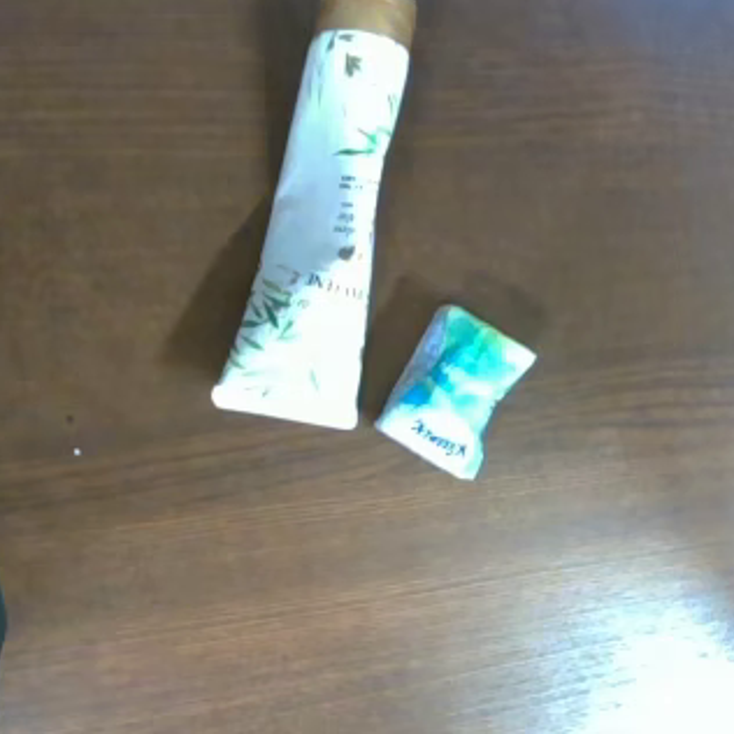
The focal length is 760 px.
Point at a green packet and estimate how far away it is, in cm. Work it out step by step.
Pixel: (465, 365)
Edges: (422, 456), (490, 328)
Apparent size = √((490 - 422)² + (456 - 328)²) = 145 px
Physical size ≈ 7.0 cm
Distance = focal length · physical size / apparent size = 760 · 7.0 / 145 = 36.7 cm
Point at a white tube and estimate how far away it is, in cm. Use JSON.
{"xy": [291, 377], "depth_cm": 35.4}
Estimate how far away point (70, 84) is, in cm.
36.7
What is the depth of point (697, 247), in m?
0.437
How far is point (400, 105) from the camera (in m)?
0.403
